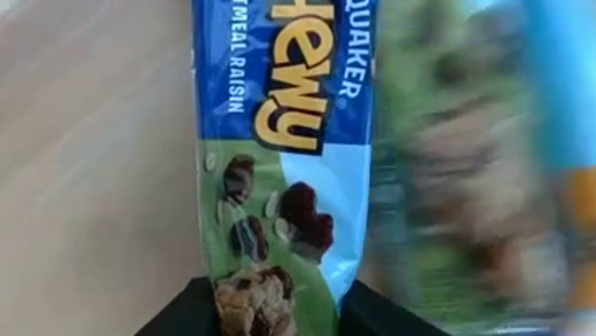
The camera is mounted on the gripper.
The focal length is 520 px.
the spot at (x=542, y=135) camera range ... 117 mm
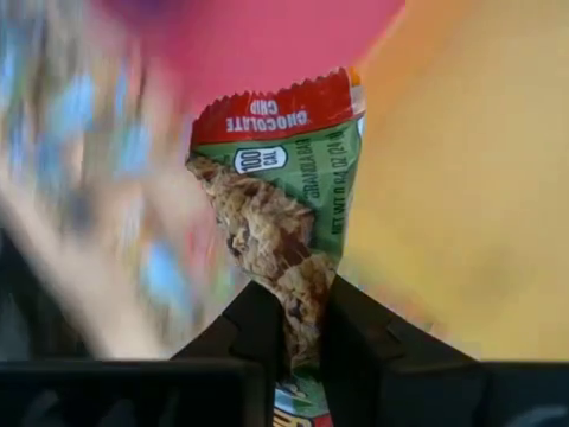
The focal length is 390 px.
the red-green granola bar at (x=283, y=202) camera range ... 92 mm
